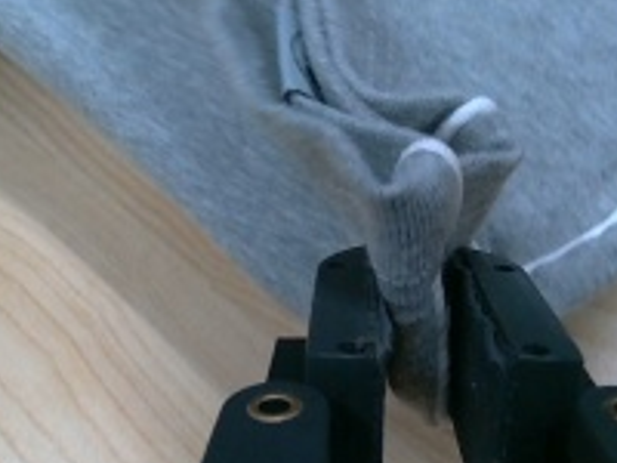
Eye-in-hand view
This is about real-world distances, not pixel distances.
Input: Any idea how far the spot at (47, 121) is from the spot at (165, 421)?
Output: 107 mm
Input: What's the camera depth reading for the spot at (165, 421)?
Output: 144 mm
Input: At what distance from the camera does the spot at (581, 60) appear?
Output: 176 mm
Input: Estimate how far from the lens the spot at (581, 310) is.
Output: 139 mm
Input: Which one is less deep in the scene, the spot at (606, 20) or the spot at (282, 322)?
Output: the spot at (282, 322)
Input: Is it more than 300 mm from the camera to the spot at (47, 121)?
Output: no
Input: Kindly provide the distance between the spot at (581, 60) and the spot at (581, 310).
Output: 74 mm
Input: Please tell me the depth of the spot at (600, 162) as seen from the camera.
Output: 158 mm
